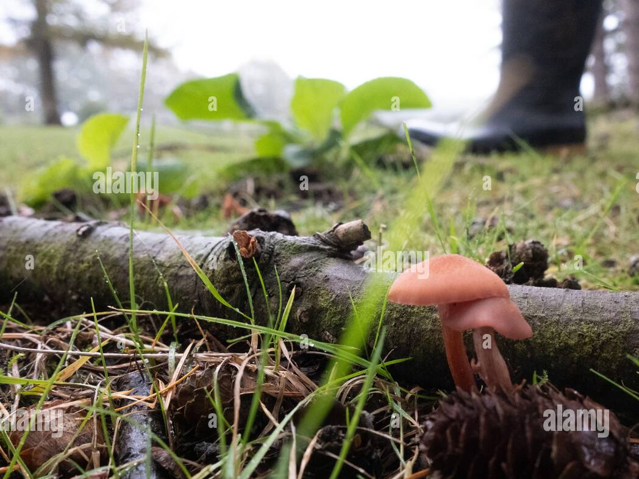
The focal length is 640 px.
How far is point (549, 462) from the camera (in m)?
0.163
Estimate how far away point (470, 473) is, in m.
0.165
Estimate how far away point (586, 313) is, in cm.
20.3
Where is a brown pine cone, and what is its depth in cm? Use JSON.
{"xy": [536, 456], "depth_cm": 16.3}
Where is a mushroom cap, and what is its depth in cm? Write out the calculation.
Pixel: (446, 281)
Opposite edges: (391, 284), (501, 280)
Apparent size = sqrt((501 - 391)^2 + (284 - 280)^2) = 110 px
Physical size ≈ 3.1 cm
Distance from the camera = focal length * physical size / apparent size = 640 * 3.1 / 110 = 18.0 cm
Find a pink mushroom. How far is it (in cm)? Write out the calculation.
Pixel: (461, 310)
Opposite edges: (425, 261), (510, 386)
Apparent size = sqrt((510 - 425)^2 + (386 - 261)^2) = 151 px
Physical size ≈ 4.3 cm
Distance from the camera = focal length * physical size / apparent size = 640 * 4.3 / 151 = 18.2 cm
